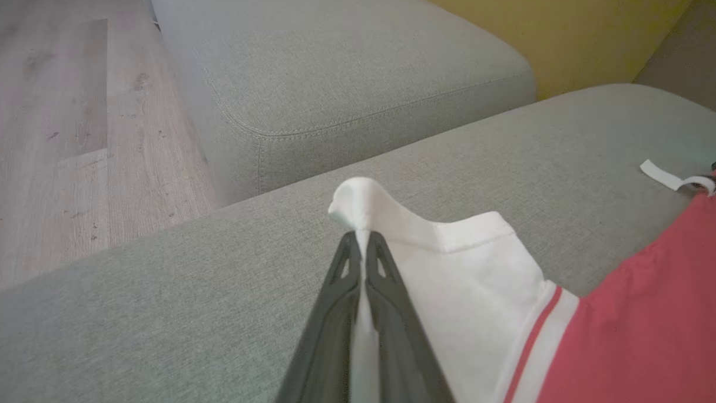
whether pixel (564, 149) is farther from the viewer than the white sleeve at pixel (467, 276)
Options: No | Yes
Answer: Yes
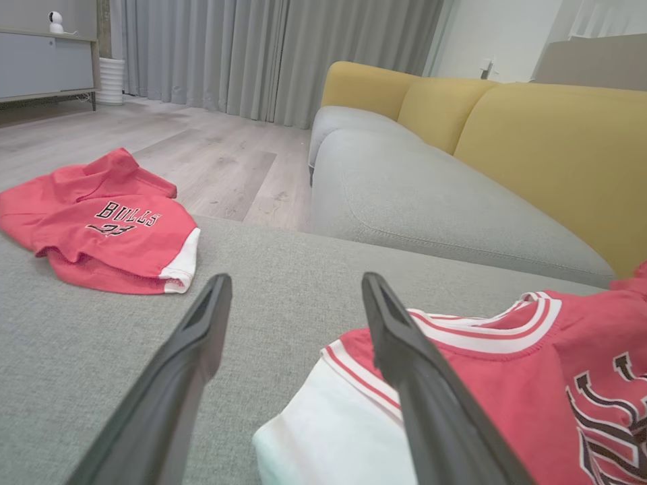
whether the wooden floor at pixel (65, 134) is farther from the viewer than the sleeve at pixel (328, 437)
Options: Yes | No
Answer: Yes
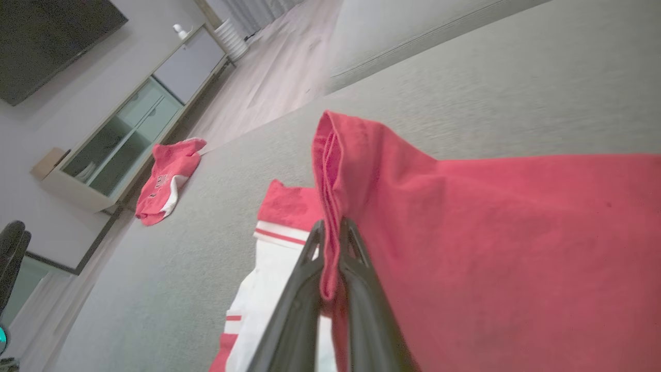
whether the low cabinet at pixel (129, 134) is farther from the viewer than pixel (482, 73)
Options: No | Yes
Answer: Yes
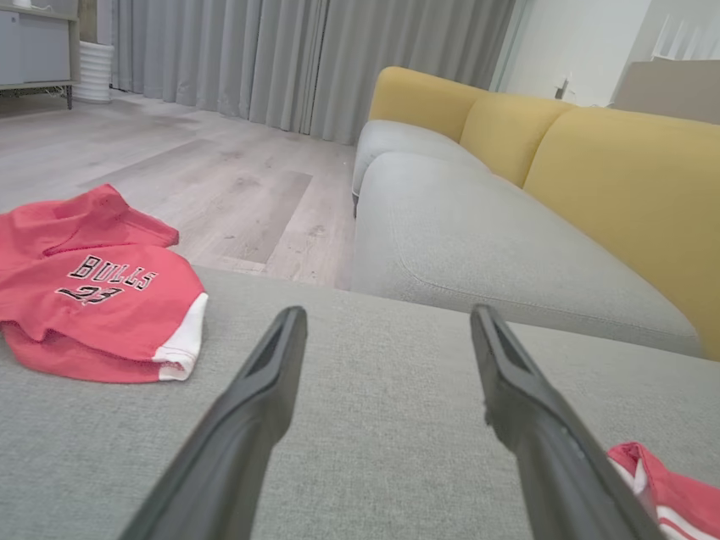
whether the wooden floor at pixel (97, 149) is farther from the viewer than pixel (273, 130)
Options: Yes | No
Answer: No
